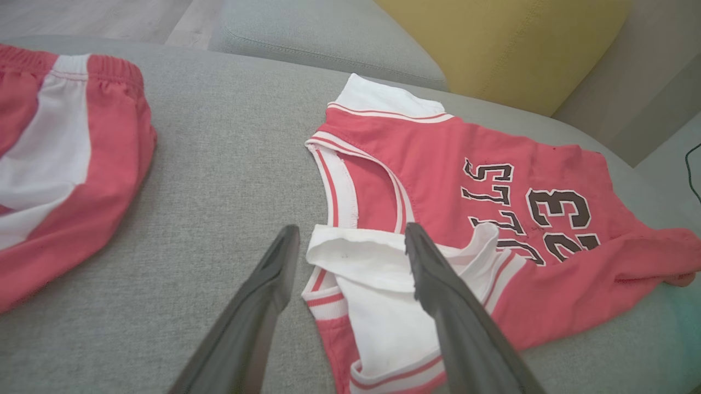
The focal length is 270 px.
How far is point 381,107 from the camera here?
31.1 centimetres

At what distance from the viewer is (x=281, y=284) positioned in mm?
78

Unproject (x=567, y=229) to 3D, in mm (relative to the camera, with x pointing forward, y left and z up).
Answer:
(255, -213, -40)

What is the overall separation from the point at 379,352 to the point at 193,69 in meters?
0.324

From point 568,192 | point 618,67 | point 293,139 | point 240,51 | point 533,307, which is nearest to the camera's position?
point 533,307

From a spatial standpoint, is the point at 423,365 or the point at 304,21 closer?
the point at 423,365

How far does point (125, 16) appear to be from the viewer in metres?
1.099

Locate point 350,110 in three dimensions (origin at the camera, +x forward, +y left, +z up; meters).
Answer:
(0.286, -0.002, 0.083)

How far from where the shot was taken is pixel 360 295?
0.149m

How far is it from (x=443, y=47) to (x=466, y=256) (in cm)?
70.3

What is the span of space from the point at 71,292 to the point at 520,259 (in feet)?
0.869

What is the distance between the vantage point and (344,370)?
136 mm

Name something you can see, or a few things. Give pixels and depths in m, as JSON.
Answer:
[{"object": "yellow cushion", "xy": [504, 43], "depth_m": 0.562}]

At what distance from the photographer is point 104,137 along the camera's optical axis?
154 mm

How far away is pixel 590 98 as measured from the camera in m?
0.628

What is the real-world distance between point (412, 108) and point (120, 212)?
294 millimetres

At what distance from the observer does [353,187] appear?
0.695 feet
